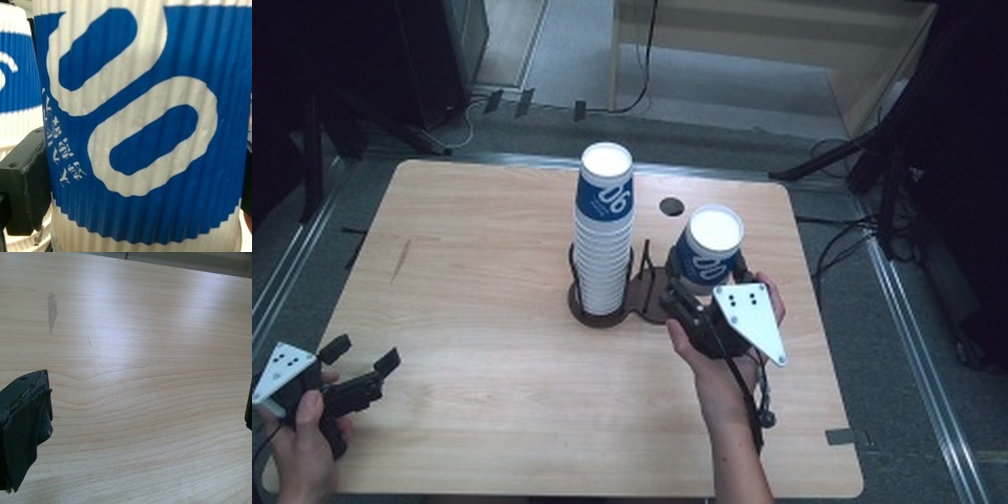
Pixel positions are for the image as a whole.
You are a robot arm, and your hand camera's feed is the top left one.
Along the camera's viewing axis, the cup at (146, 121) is 5.1 centimeters out.
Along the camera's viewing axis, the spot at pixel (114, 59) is 4.7 centimeters out.
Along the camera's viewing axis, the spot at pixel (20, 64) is 15.5 centimeters out.
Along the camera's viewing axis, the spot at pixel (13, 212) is 6.7 centimeters out.
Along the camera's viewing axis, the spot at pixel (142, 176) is 5.5 centimeters out.
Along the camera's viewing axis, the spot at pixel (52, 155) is 6.4 centimeters out.
